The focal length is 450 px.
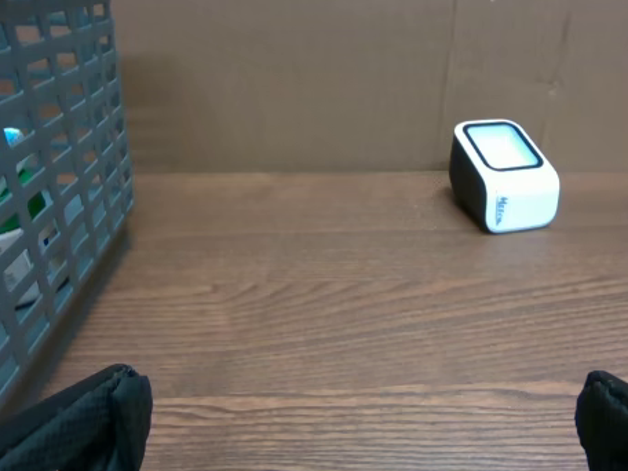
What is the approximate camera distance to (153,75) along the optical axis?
575mm

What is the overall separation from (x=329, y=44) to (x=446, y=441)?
46.0 centimetres

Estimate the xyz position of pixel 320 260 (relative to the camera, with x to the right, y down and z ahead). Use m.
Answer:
(0.007, 0.025, 0.436)

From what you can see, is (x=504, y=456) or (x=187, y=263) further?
(x=187, y=263)

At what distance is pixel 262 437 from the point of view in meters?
0.275

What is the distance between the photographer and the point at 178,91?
0.584 meters

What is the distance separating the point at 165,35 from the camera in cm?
55.1

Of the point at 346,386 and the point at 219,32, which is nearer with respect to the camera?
the point at 346,386

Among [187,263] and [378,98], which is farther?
[378,98]

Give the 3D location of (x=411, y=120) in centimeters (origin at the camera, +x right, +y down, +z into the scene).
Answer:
(13.0, -15.3, 58.7)

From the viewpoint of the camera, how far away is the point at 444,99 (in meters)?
0.571

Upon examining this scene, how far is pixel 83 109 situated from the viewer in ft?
1.108

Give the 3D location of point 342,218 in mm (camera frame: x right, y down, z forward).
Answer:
(33, -19, 506)

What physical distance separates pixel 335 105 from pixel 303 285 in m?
0.282

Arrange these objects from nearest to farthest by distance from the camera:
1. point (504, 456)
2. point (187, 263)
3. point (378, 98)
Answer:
point (504, 456) < point (187, 263) < point (378, 98)

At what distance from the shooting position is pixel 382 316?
0.363m

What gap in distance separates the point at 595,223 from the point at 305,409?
1.296 ft

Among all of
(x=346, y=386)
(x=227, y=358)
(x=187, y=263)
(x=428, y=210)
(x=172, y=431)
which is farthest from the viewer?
(x=428, y=210)

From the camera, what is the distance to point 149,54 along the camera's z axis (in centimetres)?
56.3

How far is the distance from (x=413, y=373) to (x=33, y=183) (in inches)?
10.55

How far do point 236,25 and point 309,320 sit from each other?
375mm

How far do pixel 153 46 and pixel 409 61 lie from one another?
0.313 m

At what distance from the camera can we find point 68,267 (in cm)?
32.6
